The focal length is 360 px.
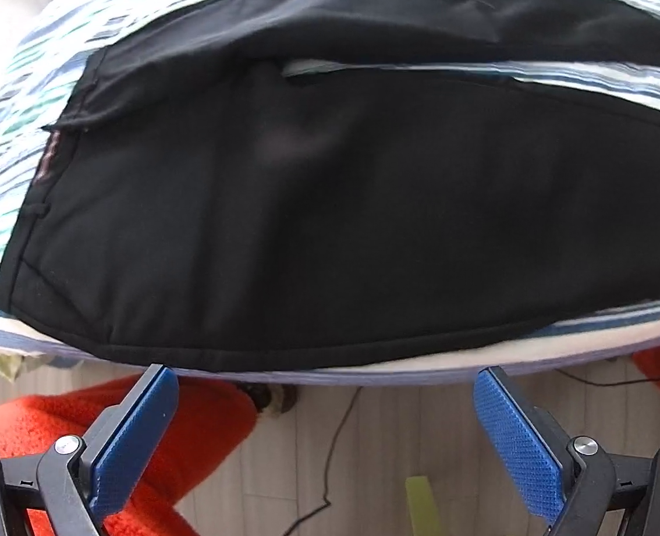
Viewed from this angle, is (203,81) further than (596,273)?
Yes

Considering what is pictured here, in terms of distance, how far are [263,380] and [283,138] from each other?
0.522 feet

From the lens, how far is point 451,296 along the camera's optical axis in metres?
0.19

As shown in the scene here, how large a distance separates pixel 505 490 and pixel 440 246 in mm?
599

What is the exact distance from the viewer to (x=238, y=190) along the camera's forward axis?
21.8 centimetres

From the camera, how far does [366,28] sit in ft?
0.77

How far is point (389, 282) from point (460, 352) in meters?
0.06

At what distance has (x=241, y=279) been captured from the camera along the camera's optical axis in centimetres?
20.2

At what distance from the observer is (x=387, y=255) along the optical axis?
0.20 metres

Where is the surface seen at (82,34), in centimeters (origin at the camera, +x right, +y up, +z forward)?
(-40.7, 38.7, 39.0)

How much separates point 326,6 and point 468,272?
0.815 feet

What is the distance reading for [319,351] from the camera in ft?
0.65

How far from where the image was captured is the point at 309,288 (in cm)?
20.1

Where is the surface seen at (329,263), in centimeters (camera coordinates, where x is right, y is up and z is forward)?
(0.0, 0.3, 20.3)

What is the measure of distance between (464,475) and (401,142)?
1.950ft

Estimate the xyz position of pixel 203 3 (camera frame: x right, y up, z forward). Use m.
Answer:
(-0.152, 0.321, 0.328)

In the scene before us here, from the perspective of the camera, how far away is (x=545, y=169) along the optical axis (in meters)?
0.20

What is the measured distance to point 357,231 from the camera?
0.21 meters

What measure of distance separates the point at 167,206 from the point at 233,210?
2.07 inches

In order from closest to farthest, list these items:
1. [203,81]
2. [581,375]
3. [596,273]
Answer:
[596,273] < [203,81] < [581,375]

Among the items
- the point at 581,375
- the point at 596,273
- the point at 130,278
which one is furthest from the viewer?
the point at 581,375

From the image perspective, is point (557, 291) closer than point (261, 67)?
Yes
